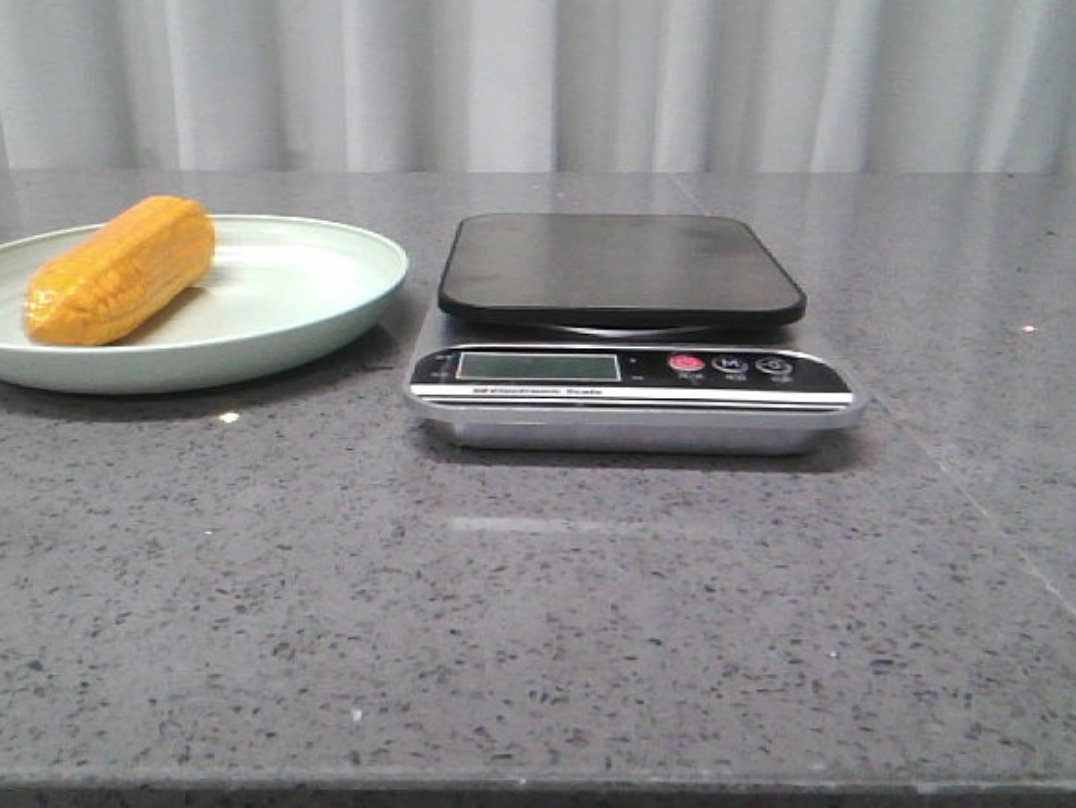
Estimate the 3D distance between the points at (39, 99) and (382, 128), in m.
0.28
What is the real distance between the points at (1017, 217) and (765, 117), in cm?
22.9
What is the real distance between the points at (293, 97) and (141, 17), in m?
0.14
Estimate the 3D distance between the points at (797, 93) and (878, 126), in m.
0.09
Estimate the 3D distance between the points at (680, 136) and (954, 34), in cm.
26.1
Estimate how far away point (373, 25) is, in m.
0.72
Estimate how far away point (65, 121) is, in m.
0.77
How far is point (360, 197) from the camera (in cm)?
77.2
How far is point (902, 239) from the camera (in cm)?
84.7
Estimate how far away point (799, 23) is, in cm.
78.1
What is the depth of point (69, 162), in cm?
77.8
